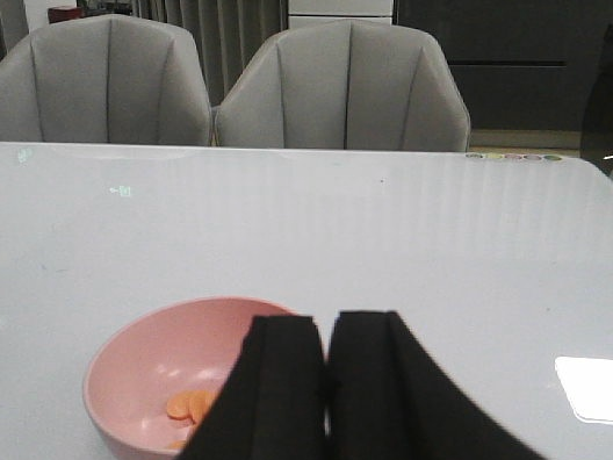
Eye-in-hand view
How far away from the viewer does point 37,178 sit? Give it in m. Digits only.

0.832

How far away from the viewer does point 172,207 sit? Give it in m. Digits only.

0.723

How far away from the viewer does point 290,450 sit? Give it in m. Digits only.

0.079

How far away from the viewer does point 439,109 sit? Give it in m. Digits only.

1.126

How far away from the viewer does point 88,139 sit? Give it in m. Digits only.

1.243

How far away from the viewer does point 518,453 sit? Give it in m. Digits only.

0.074

